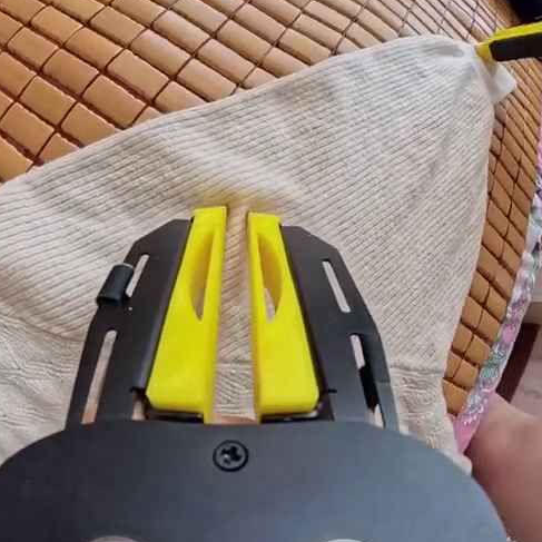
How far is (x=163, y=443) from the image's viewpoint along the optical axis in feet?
0.17

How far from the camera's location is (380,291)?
0.21 m

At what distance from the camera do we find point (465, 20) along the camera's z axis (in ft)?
0.95

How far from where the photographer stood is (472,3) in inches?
11.63

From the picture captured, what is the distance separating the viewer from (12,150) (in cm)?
15.1

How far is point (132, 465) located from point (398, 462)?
49 mm

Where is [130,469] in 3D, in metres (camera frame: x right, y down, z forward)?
(-0.024, 0.037, 0.048)

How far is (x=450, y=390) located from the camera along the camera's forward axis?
263mm

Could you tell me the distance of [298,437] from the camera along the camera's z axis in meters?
0.06

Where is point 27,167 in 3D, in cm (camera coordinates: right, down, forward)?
(-15.7, -6.0, 15.4)

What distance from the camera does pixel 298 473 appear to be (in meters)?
0.05

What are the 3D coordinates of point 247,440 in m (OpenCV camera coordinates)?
(-0.004, 0.032, 0.056)

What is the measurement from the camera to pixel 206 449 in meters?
0.05
